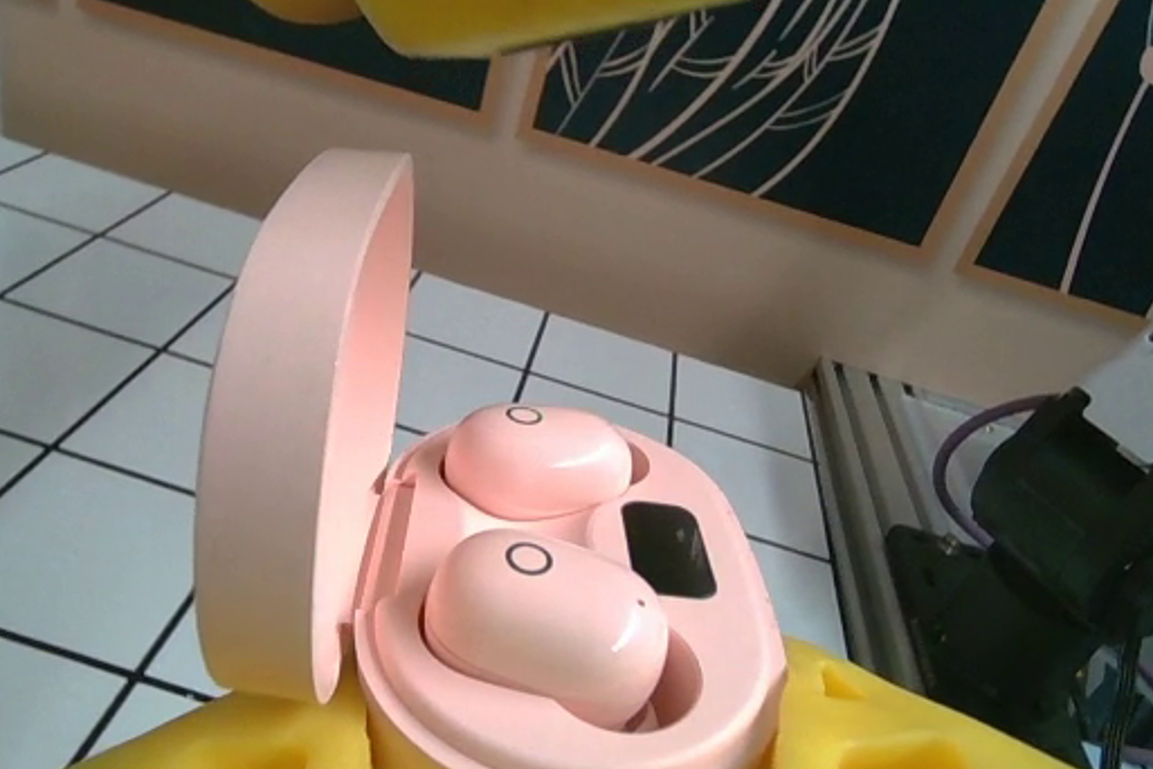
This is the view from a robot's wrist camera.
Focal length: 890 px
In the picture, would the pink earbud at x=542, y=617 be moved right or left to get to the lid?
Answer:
left
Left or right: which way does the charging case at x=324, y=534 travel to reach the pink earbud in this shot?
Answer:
right
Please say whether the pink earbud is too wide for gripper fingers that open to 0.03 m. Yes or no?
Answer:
no
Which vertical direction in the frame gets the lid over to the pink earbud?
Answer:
down
